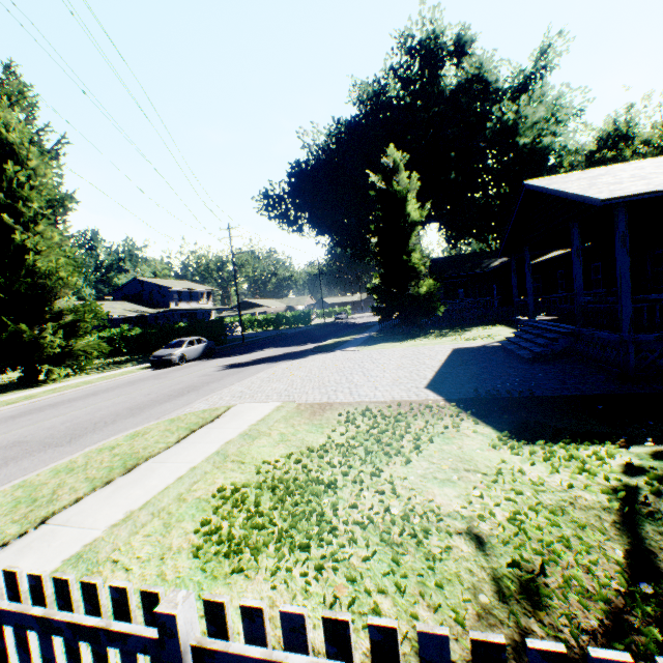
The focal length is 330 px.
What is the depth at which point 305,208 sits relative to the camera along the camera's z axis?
50406 mm

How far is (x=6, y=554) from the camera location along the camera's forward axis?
3930 mm

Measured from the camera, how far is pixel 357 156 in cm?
3969

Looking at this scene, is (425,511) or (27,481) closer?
(425,511)

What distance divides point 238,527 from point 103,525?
70.7 inches

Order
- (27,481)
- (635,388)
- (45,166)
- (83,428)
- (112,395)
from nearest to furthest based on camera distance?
(27,481) < (635,388) < (83,428) < (112,395) < (45,166)

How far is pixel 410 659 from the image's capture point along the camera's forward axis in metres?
2.88

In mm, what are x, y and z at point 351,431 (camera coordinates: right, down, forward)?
(421, 2081, 6902)

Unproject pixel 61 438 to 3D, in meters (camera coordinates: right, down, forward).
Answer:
(-6.92, 2.75, 8.50)

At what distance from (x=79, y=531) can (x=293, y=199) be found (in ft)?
171

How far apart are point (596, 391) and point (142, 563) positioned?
934cm

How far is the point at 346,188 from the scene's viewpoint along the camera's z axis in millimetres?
45375

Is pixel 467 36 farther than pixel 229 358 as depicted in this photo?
Yes

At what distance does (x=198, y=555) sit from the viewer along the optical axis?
3680mm

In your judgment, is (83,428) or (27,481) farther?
(83,428)

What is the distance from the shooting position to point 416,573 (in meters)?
3.59

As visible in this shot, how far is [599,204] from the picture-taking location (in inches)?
319

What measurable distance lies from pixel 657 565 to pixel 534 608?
60.0 inches

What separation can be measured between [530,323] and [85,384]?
2153 centimetres

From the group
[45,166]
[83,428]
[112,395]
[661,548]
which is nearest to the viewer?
[661,548]

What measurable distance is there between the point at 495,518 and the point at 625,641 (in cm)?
137

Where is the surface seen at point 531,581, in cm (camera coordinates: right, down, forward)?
(209, 261, 346)

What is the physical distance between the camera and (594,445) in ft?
17.2
